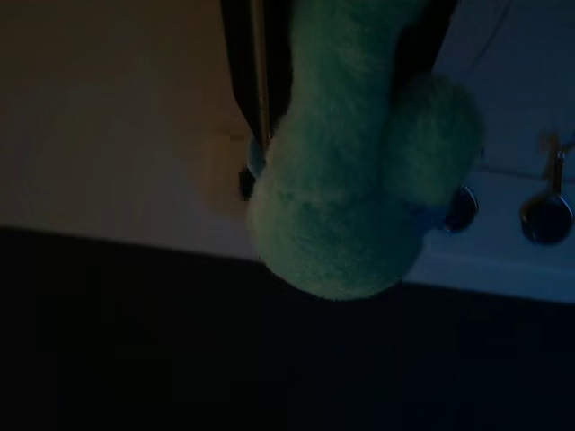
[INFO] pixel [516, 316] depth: 20 cm
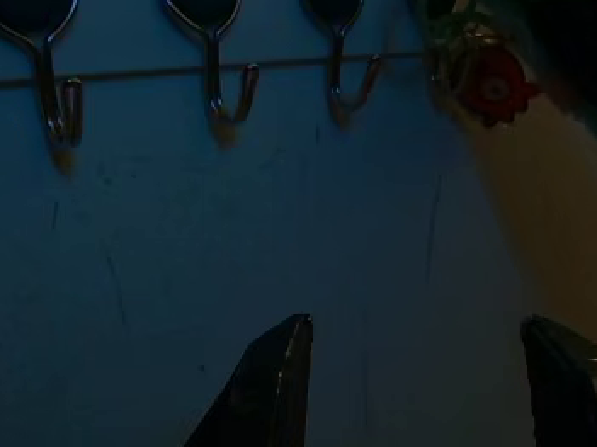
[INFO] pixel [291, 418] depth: 9 cm
